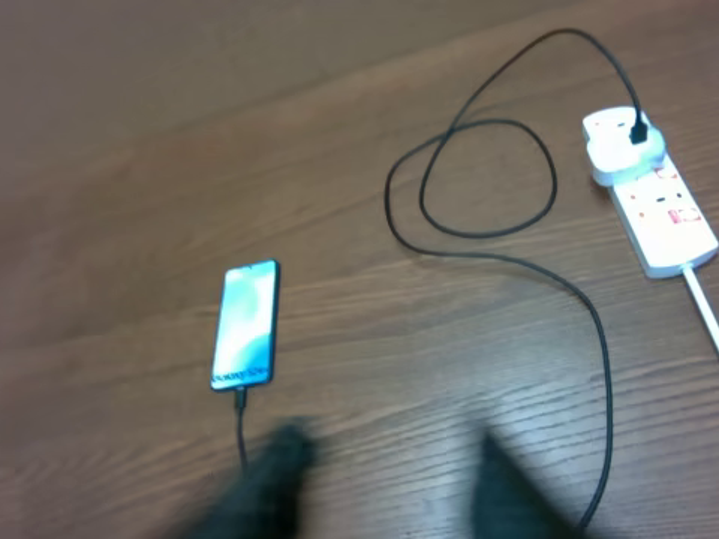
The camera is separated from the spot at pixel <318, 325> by 55 centimetres.
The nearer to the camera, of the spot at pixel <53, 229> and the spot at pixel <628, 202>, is the spot at pixel <628, 202>.
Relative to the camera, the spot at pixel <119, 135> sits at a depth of 88 centimetres.
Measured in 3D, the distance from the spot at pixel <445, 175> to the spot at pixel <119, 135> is 61 centimetres.
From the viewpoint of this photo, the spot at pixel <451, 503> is 41 centimetres away.
